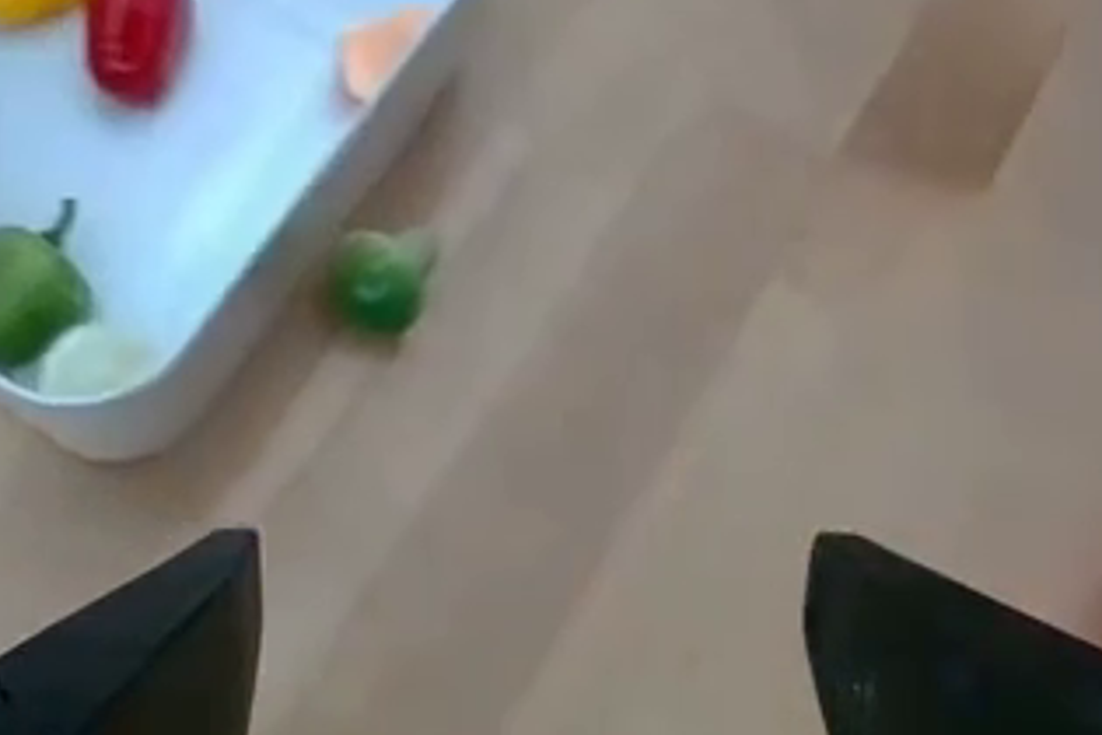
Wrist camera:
**What distance is the green pepper at column 383, row 260 from the camera at in meters? Just the number.**
0.304

**0.01 m of clearance, enough for the green pepper at column 383, row 260?**
No

